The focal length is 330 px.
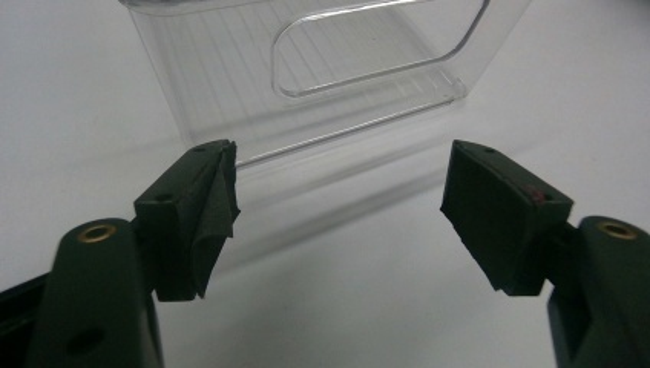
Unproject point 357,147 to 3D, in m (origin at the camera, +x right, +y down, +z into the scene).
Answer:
(0.016, -0.018, 0.166)

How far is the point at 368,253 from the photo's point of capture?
141 millimetres

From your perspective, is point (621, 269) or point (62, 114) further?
point (62, 114)

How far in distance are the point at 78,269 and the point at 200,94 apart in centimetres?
12.5

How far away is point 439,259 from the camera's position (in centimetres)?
14.4

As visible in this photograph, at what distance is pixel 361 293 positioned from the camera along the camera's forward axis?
5.22 inches

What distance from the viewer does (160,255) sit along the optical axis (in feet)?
0.252

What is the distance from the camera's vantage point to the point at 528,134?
0.609 feet

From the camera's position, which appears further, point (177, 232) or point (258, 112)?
point (258, 112)

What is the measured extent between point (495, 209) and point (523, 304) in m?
0.082

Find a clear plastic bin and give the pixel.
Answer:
[322, 69]

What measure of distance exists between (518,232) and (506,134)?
128mm

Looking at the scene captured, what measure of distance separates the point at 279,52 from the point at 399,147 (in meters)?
0.088

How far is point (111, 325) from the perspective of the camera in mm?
52

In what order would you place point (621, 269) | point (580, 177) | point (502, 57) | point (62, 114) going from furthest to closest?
point (502, 57)
point (580, 177)
point (62, 114)
point (621, 269)

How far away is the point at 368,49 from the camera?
20.2cm

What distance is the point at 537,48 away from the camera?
0.225m

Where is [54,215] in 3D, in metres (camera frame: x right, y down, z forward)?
(-0.107, 0.012, 0.131)
